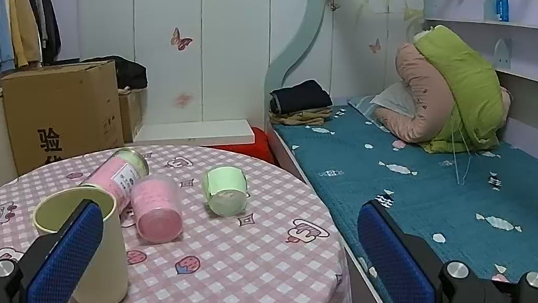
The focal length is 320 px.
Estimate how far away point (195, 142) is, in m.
1.64
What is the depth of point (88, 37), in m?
1.73
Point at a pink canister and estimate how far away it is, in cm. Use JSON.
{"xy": [120, 172], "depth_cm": 41.9}
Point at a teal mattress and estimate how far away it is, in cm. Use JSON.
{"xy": [335, 156], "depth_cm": 127.7}
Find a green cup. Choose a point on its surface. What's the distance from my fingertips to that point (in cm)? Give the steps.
Where the fingertips would meet: pixel (230, 202), depth: about 12.9 cm
Green cup: pixel (223, 184), depth: about 40.7 cm
Forward = object depth - fingertip depth = 40.7 - 12.9 = 27.8 cm
Right of the fingertips: about -0.7 cm
Down from the fingertips: about 5.4 cm
Distance = sqrt(forward^2 + right^2 + down^2) = sqrt(27.8^2 + (-0.7)^2 + 5.4^2) = 28.3 cm
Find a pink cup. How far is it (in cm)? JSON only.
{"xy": [154, 198], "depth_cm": 36.6}
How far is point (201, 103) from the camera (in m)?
1.90
